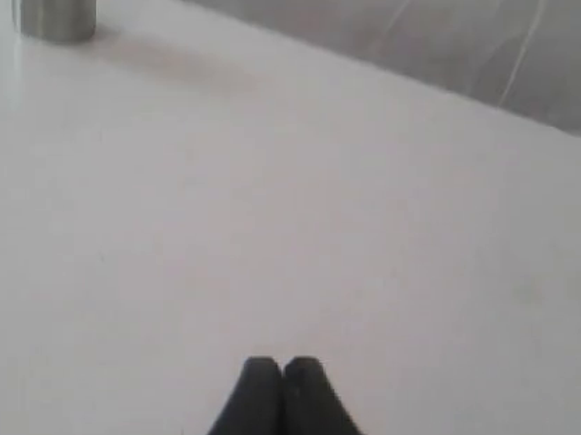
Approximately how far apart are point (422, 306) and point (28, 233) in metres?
0.241

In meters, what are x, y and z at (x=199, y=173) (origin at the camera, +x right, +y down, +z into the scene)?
(-0.065, -0.032, 0.492)

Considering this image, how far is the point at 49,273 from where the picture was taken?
0.365 metres

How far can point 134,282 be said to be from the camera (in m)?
0.378

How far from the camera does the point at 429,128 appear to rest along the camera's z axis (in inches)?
26.48

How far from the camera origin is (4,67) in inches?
21.38

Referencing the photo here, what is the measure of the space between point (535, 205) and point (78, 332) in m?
0.411

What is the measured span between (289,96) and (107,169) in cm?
23.3

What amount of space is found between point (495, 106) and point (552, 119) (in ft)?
0.211

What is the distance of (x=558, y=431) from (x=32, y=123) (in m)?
0.391

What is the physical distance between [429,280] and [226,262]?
13.9cm

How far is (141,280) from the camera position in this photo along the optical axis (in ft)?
1.249

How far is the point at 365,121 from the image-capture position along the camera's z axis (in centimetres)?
64.4

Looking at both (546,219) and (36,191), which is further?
(546,219)

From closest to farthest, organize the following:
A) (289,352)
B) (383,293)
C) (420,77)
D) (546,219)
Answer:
1. (289,352)
2. (383,293)
3. (546,219)
4. (420,77)

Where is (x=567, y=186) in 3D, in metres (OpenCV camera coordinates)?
(0.257, -0.029, 0.647)

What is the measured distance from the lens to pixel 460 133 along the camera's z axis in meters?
0.683

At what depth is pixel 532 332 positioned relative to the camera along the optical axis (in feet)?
1.450

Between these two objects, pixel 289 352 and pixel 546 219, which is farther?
pixel 546 219

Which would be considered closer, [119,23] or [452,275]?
[452,275]

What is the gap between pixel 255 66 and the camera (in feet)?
2.245

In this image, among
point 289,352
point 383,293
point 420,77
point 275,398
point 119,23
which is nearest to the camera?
point 275,398

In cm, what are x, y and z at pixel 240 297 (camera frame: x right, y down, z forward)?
(-2.9, 4.6, 39.1)
